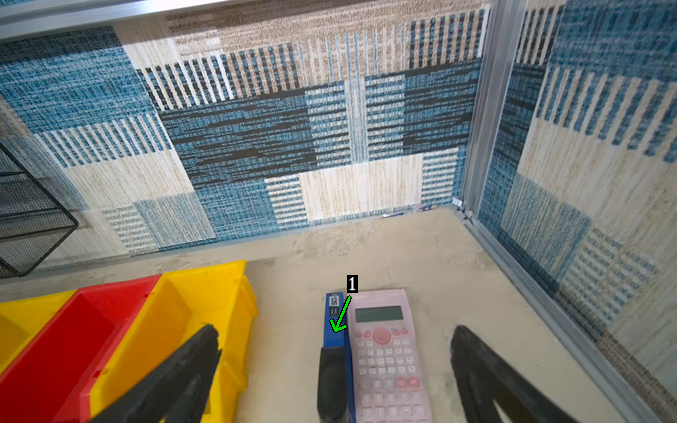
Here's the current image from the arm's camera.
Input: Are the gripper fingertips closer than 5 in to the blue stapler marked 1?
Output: no
